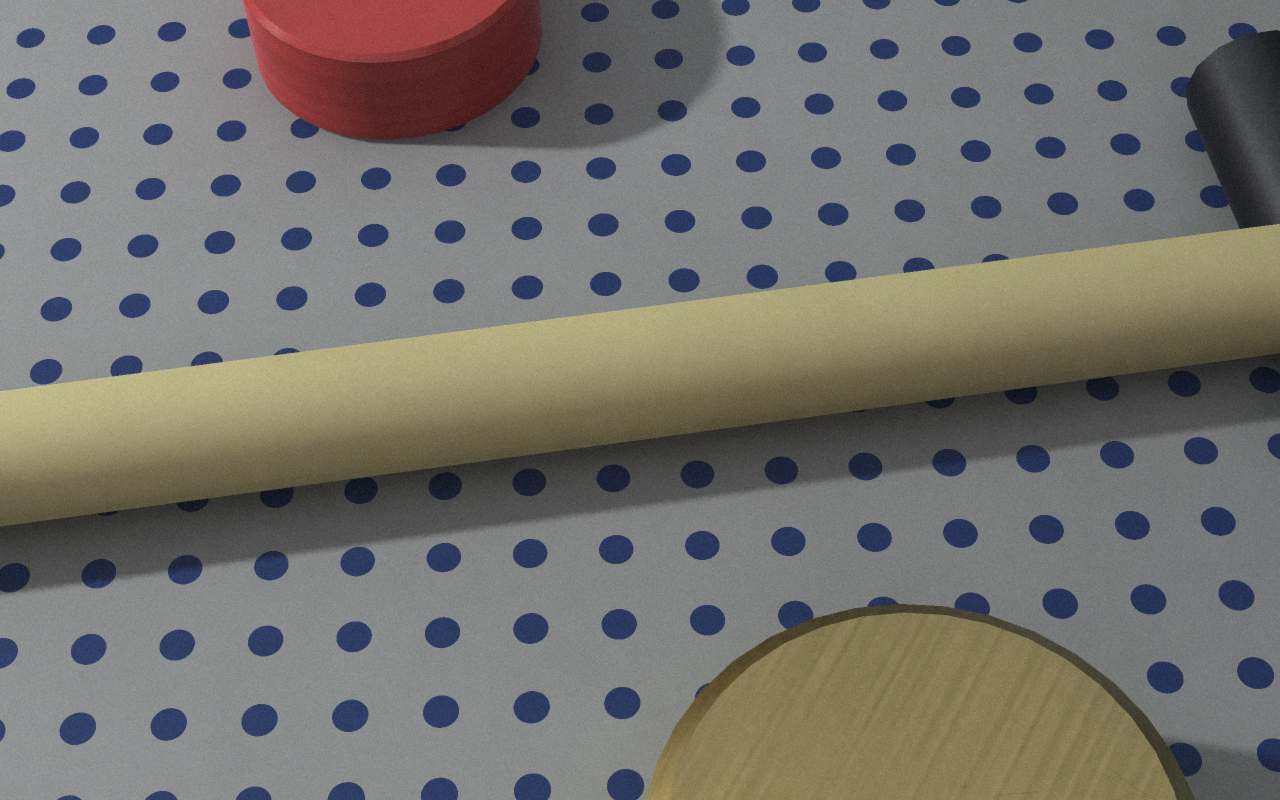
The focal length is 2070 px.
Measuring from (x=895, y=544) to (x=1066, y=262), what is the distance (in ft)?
0.203

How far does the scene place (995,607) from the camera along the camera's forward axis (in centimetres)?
37.1

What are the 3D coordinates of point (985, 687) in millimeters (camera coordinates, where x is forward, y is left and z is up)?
(322, -54, -45)

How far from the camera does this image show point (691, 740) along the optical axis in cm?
31.8

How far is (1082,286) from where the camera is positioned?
38.2cm

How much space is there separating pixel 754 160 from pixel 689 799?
0.550 feet

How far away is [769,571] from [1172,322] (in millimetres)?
88

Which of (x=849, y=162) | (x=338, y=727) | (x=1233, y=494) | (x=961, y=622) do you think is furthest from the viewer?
(x=849, y=162)

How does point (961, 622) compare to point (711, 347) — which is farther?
point (711, 347)

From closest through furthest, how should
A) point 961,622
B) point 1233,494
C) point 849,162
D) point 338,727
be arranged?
point 961,622 < point 338,727 < point 1233,494 < point 849,162

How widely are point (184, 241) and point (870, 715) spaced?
0.614ft

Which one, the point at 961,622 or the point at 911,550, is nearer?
the point at 961,622

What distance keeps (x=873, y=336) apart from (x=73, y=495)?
147 millimetres

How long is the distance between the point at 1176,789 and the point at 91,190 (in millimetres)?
254

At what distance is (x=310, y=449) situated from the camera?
0.372 metres

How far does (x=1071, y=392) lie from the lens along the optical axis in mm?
399

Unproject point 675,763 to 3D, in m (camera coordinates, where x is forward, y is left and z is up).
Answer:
(0.316, -0.005, -0.056)

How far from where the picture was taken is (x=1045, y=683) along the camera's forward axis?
1.057 ft

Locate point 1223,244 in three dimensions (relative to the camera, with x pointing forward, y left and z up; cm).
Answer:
(38.7, -10.9, 2.9)

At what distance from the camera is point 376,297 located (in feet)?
1.368

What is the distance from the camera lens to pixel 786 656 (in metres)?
0.326

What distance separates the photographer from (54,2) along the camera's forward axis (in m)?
0.471
